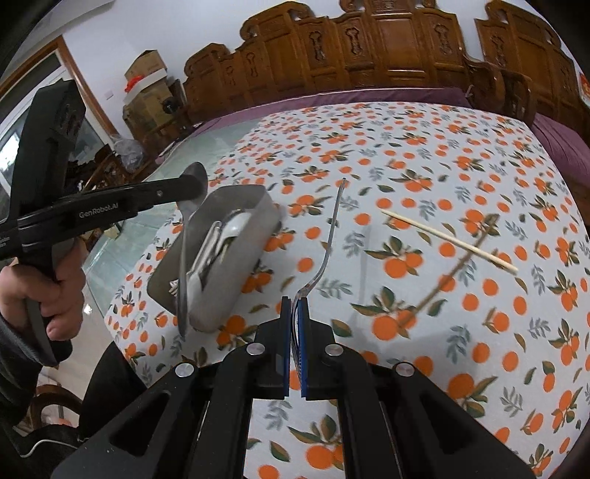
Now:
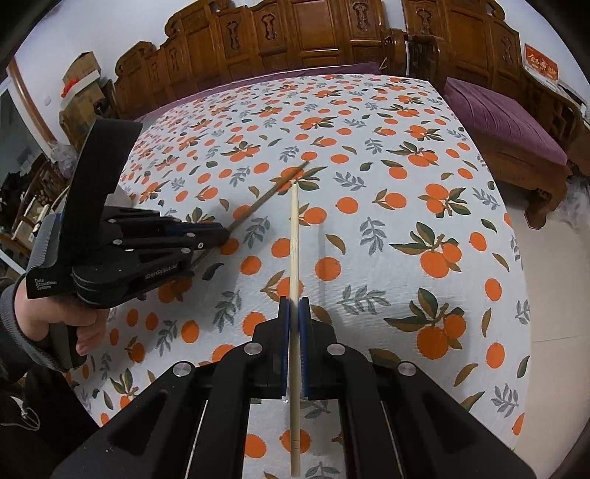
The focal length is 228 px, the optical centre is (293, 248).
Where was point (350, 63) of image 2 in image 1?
[435, 86]
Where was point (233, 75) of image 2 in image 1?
[318, 86]
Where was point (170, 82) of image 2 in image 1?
[248, 87]
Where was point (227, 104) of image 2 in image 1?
[354, 120]
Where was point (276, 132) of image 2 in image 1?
[438, 167]
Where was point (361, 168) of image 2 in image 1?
[520, 220]
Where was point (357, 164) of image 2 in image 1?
[516, 215]
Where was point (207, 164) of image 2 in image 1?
[379, 188]
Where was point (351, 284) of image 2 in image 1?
[532, 317]
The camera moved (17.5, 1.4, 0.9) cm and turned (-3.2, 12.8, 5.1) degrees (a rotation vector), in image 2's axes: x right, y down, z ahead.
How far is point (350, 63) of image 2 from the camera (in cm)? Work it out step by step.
Same point in image 1: (435, 86)
Lens distortion: too large to triangulate
Depth ≈ 82.1 cm
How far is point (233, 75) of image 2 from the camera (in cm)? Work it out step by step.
Same point in image 1: (318, 86)
Lens distortion: too large to triangulate
Depth ≈ 100.8 cm
